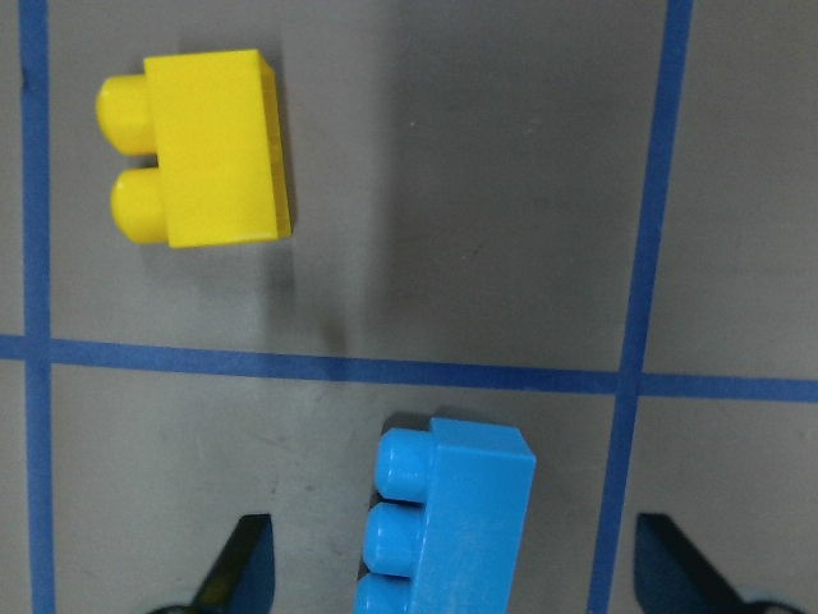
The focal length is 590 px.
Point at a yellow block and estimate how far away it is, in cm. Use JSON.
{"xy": [200, 109], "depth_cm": 19.2}
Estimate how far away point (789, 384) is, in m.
0.253
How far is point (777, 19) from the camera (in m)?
0.227
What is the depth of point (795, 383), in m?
0.253
